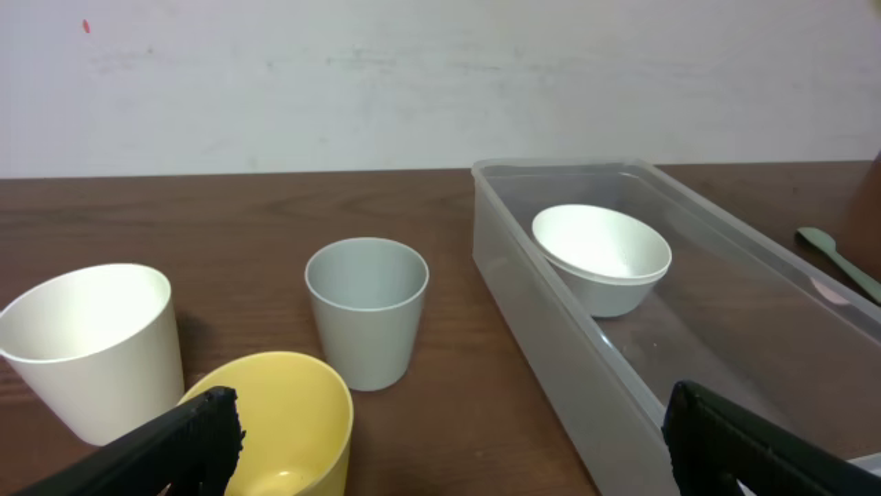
A tight bounding box around the white cup seen at [87, 316] must grow to also include the yellow cup seen at [295, 398]. Which side edge has to be pushed outward, the left or right one?
right
Where would the container seen at [735, 328] land, top or bottom, once the image is given a quarter-turn clockwise?
bottom
If a curtain were drawn across the photo starting from the right edge, would the container seen at [735, 328] be hidden before the centre is?
yes
If a hook dragged the white cup seen at [87, 316] horizontally until it reached the nearer side edge of the picture, would it move left or right?
left
